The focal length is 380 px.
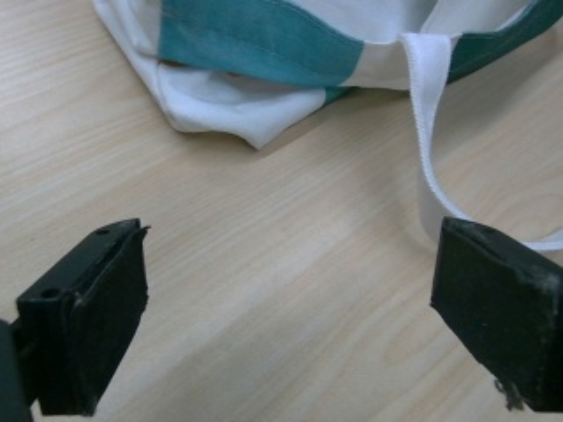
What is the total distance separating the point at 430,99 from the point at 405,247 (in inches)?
2.45

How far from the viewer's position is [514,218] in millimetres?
182

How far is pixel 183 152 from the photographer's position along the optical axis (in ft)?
0.593

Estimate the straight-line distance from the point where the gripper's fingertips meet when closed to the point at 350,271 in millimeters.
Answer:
50

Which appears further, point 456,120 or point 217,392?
point 456,120

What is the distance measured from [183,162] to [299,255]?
7.0cm

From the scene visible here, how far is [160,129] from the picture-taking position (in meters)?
0.188

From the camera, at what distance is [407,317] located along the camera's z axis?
5.75 inches

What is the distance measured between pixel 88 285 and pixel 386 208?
13.8cm

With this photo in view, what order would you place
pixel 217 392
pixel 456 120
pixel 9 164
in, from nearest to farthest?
1. pixel 217 392
2. pixel 9 164
3. pixel 456 120

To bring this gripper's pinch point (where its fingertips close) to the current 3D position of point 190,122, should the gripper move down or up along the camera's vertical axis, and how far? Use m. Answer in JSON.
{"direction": "up", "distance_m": 0.048}

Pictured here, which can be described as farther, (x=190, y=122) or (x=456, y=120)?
(x=456, y=120)

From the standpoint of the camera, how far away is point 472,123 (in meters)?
0.220

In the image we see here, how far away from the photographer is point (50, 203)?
15.4cm

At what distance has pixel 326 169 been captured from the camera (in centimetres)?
18.6

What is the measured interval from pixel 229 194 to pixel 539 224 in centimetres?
14.4

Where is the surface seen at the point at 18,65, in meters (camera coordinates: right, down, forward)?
(-0.146, -0.081, 0.203)

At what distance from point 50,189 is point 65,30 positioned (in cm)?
12.8

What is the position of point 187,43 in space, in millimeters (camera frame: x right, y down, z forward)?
(-43, -76, 170)

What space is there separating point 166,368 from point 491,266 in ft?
0.330

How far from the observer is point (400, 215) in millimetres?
175

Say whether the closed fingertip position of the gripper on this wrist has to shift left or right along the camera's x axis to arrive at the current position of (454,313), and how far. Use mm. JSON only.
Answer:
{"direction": "right", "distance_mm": 36}

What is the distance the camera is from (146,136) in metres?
0.184

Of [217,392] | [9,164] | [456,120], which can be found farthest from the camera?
[456,120]

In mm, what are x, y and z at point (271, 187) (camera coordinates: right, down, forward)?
(-5, -11, 175)

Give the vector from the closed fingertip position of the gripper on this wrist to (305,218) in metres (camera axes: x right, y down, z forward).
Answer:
(0.007, -0.004, 0.053)
